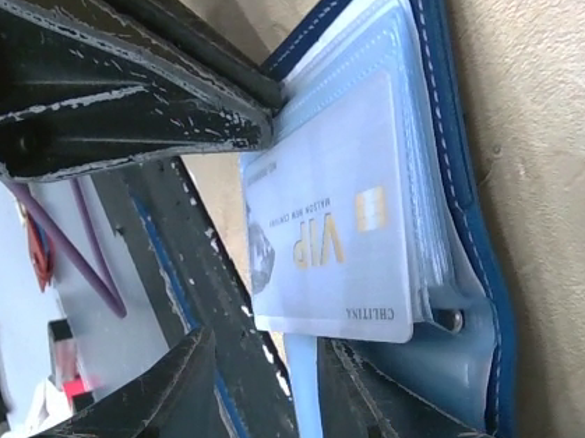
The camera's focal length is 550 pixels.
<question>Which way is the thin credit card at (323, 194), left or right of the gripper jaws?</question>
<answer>right</answer>
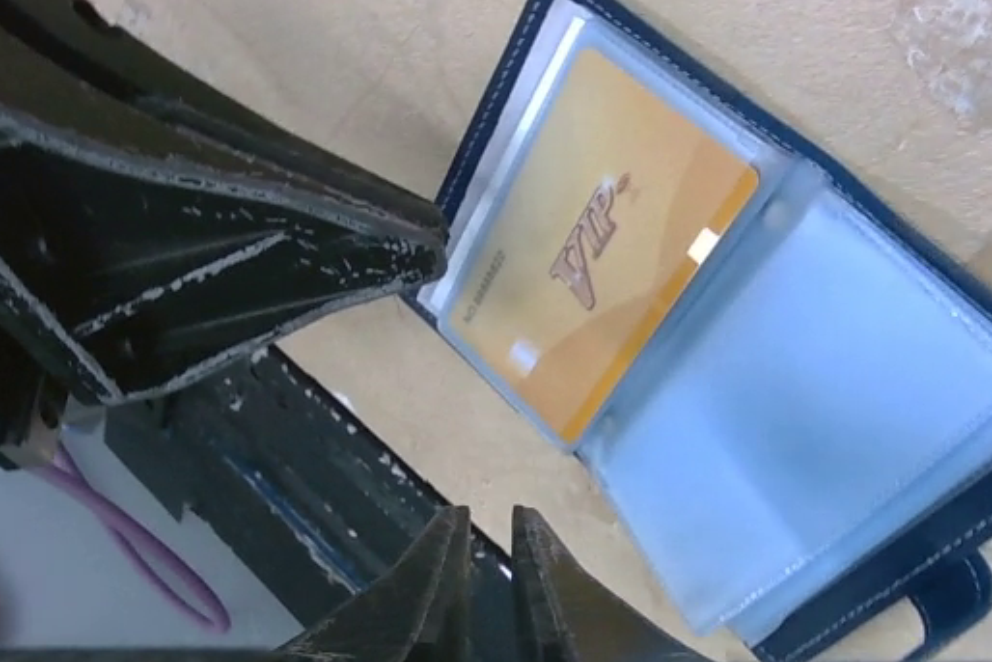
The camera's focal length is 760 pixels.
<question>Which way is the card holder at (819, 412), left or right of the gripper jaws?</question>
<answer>right</answer>
